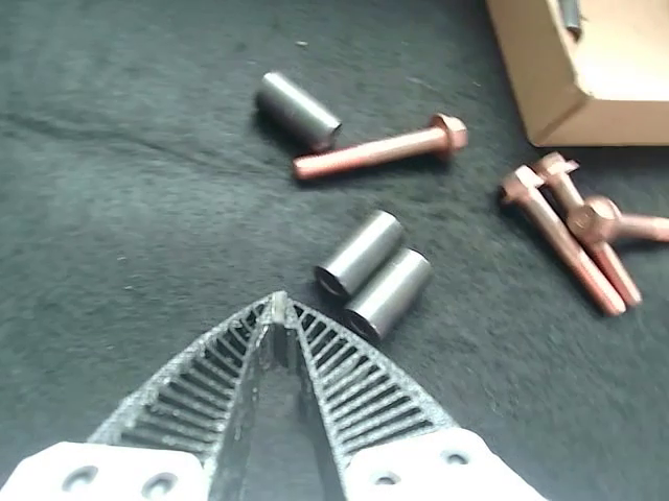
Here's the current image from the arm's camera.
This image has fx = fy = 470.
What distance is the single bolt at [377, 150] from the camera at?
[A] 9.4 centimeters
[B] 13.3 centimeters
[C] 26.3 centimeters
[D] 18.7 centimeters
D
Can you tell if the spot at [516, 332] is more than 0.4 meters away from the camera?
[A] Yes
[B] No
B
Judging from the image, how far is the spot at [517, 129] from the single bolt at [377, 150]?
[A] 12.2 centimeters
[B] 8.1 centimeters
B
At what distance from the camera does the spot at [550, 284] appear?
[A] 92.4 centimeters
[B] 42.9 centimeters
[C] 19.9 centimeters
C
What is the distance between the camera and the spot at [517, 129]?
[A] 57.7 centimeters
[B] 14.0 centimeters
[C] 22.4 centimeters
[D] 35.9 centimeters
C
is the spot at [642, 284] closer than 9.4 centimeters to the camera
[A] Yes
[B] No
B
